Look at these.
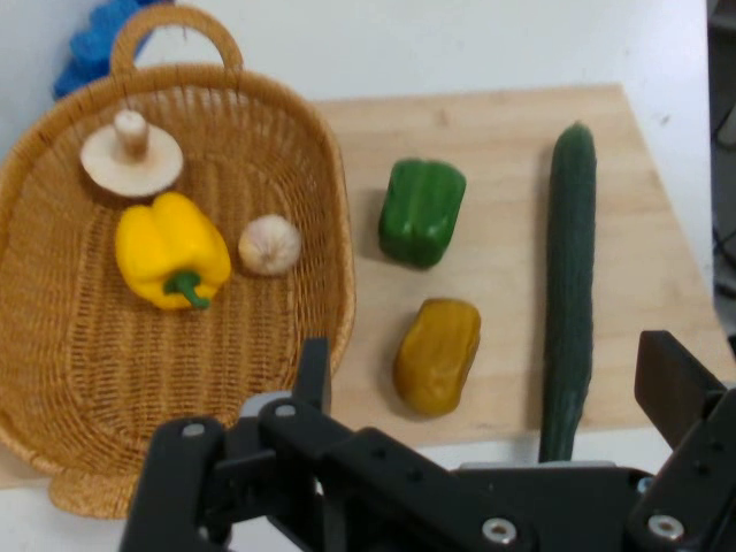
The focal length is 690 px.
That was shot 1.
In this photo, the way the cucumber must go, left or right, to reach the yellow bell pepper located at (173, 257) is left.
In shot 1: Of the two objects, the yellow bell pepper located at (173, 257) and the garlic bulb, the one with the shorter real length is the garlic bulb.
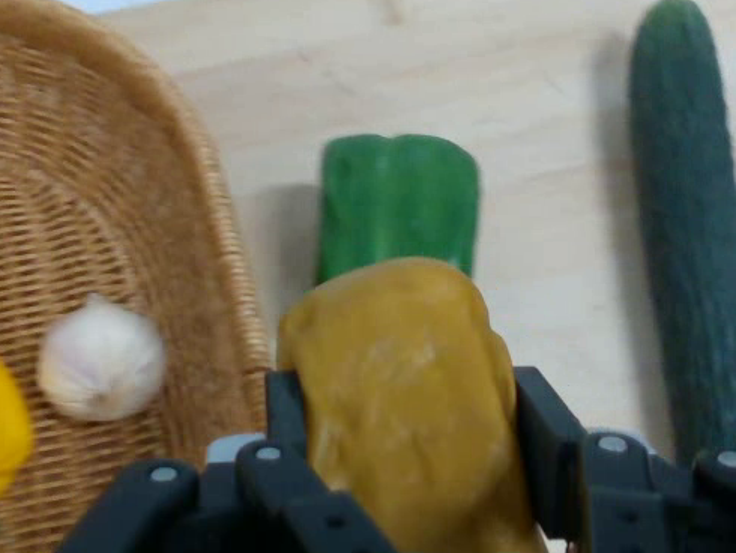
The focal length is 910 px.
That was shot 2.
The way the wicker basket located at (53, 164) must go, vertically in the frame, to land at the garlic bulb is down.
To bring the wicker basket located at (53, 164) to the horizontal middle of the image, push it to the right.
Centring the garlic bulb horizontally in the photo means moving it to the right.
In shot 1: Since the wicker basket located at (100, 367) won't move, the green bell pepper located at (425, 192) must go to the left in the image to meet it.
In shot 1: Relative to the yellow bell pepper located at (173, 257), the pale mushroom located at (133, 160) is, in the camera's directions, 0.053 m left, 0.082 m up and 0.078 m forward.
